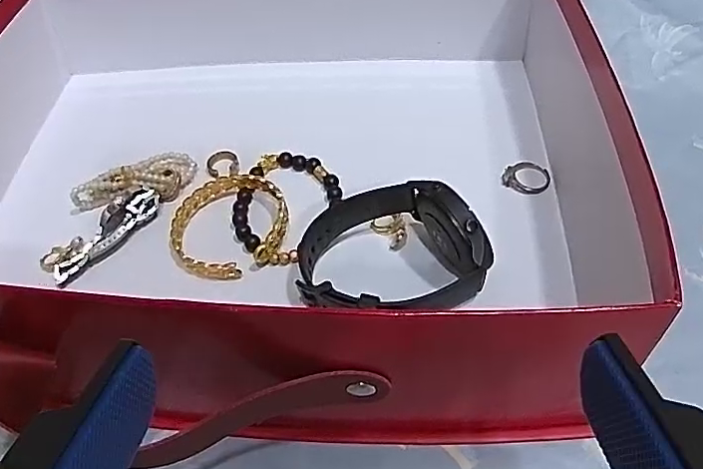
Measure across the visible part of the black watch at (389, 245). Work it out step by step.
True size ≈ 8.3 cm
Edge pixels: (298, 245), (491, 245)
Apparent size = 491 - 298 = 193 px
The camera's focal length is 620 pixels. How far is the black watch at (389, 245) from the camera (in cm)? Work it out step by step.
Distance from the camera = focal length × true size / apparent size = 620 × 8.3 / 193 = 26.7 cm
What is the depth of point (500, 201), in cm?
31.2
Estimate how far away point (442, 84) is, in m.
0.378
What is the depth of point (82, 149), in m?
0.353
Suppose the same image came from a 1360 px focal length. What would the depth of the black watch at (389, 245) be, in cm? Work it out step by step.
Distance from the camera = focal length × true size / apparent size = 1360 × 8.3 / 193 = 58.5 cm
